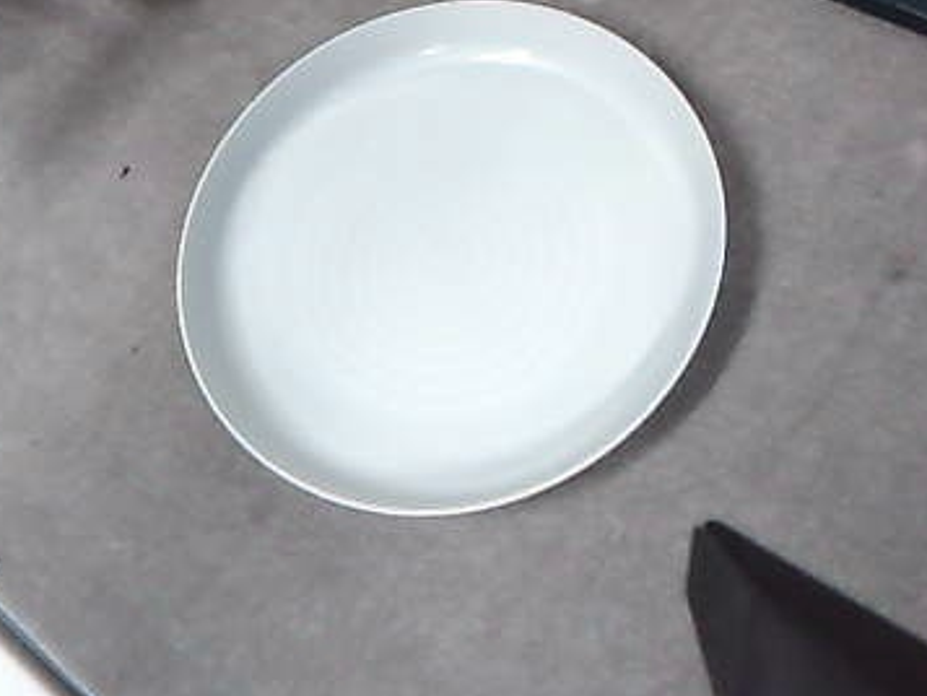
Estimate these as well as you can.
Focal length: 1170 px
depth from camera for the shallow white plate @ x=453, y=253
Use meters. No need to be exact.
Roughly 0.40 meters.
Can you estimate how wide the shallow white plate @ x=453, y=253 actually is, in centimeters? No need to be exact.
Around 18 centimeters across.
